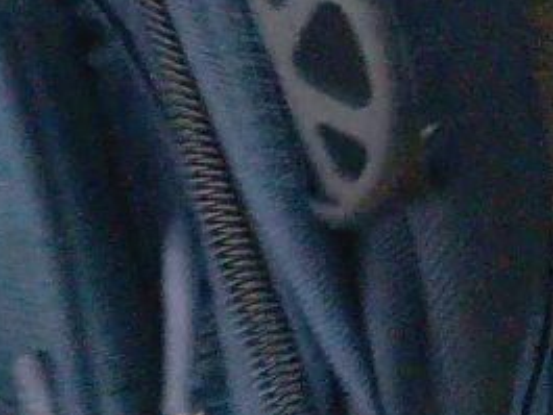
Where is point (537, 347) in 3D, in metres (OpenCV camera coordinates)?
(0.030, 0.016, 0.092)

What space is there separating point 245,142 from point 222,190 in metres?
0.010

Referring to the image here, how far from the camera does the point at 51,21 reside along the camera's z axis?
13.3cm

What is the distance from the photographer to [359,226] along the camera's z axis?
8.5 cm

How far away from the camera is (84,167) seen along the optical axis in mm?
135

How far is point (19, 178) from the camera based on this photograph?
0.139m

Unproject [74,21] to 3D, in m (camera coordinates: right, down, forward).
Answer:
(-0.032, -0.030, 0.135)

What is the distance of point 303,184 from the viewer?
0.288ft

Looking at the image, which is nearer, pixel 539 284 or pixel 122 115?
pixel 539 284

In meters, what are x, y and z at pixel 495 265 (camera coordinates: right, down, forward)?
(0.023, 0.006, 0.084)

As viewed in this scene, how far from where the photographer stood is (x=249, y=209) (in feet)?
0.310

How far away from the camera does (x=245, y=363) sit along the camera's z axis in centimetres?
10.3

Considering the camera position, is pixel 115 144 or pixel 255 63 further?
pixel 115 144

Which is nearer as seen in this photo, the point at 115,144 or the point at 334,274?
the point at 334,274

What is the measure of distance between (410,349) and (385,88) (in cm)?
2.9

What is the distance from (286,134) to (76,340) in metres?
0.069

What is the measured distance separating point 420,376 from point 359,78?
3.2 centimetres

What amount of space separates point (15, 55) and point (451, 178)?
79 millimetres

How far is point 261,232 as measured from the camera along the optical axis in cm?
9.4

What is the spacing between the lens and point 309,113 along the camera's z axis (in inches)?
3.23
